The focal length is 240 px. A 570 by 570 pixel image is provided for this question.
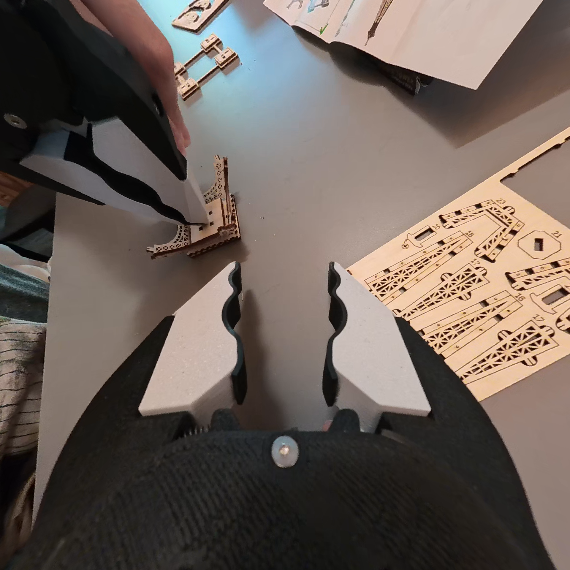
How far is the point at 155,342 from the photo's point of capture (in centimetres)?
8.0

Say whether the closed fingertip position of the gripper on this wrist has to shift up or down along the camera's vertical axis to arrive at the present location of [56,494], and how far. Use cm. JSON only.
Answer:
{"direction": "down", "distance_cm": 5.5}

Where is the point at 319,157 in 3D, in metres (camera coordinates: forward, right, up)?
(0.196, 0.029, 0.105)

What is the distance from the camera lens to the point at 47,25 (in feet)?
0.230

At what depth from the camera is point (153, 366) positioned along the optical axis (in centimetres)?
7.2

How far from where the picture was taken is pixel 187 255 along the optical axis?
209 millimetres

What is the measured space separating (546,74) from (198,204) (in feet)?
0.797

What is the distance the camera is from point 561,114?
0.143m

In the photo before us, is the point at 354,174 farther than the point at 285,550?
Yes

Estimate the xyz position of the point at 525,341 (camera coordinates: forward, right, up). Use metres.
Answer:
(0.113, 0.114, -0.027)

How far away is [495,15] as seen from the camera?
12.8 centimetres

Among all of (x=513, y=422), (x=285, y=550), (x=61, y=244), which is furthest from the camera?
(x=61, y=244)

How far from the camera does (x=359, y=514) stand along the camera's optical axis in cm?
4.2

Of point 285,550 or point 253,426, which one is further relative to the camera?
point 253,426

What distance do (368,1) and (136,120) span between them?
217 mm

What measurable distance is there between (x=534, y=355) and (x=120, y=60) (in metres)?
0.209

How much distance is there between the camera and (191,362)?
7.3 centimetres

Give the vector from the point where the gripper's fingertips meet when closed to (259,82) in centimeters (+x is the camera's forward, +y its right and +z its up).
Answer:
(10.6, -2.8, 20.5)

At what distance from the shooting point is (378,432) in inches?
2.56

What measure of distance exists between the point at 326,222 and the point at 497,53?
122 mm

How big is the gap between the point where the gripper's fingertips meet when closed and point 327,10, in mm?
270

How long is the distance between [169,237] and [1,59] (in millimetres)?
154

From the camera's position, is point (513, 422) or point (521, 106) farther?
point (521, 106)

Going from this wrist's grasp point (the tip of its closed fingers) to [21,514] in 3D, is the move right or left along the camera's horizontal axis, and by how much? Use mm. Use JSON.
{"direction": "left", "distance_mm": 267}

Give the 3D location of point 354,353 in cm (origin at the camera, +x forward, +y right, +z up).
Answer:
(7.6, 2.2, -2.2)

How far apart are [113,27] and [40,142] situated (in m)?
0.060

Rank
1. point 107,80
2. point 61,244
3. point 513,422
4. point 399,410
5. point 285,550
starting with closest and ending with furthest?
point 285,550
point 399,410
point 107,80
point 513,422
point 61,244
